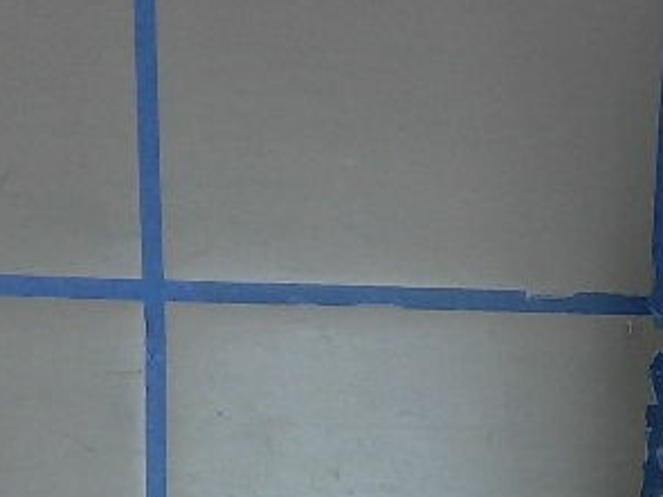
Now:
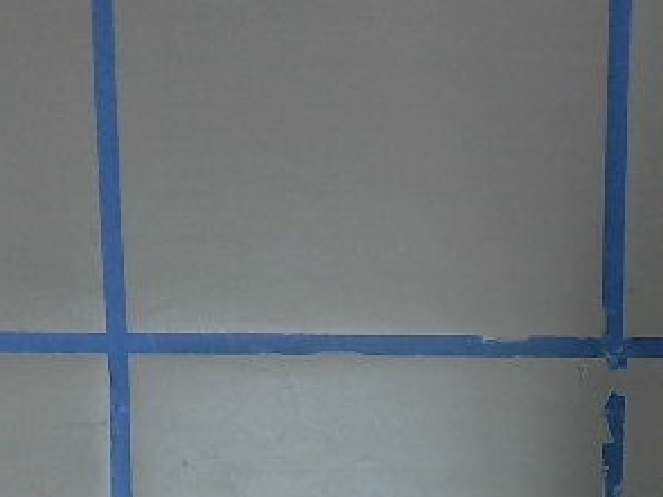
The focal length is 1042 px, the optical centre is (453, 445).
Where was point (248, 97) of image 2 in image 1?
[291, 38]
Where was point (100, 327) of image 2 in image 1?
[136, 273]
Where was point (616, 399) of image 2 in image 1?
[662, 359]
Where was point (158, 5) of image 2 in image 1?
out of view
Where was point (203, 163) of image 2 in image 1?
[243, 106]
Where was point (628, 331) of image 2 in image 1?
out of view
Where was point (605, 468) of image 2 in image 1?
[648, 430]
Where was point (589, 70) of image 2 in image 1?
[646, 15]
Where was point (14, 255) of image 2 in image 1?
[50, 198]
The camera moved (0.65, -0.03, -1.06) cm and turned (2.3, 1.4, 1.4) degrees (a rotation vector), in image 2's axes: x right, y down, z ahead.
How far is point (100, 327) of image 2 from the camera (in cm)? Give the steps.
Match in image 1: (136, 273)
Lens distortion: small
Without the rotation = (136, 273) rotated by (-2.3, -1.4, -1.4) degrees = (106, 323)
Disparity in x = 106 - 100 = 6 px, too small to triangulate
Estimated depth ≈ 50.2 cm
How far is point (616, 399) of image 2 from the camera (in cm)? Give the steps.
Match in image 1: (662, 359)
Lens distortion: small
Without the rotation = (662, 359) rotated by (-2.3, -1.4, -1.4) degrees = (633, 397)
Disparity in x = 633 - 616 = 17 px
Pixels from centre = 633 - 453 = 180 px
Depth = (focal length × move right - pixels from centre × move ahead) / disparity = (1042 × 0.65 - 180 × (-1.06)) / 17 = (677.3 - (-190.8)) / 17 = 868.1 / 17 = 51.1 cm
